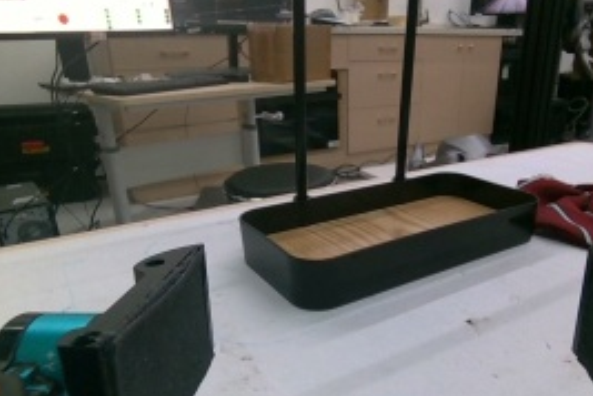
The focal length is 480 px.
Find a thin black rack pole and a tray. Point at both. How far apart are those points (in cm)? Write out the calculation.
Thin black rack pole: pixel (407, 67), depth ~ 35.4 cm
Tray: pixel (429, 212), depth ~ 38.1 cm
Difference in the image plane ~ 10.6 cm
Depth difference = 38.1 - 35.4 = 2.7 cm
Straight-line distance = sqrt(difference in the image plane**2 + depth difference**2) = sqrt(10.6**2 + 2.7**2) = 10.9 cm
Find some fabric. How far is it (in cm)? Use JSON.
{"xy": [583, 212], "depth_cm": 38.9}
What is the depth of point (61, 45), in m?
1.494
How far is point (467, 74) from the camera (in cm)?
328.8
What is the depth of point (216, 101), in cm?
141.2
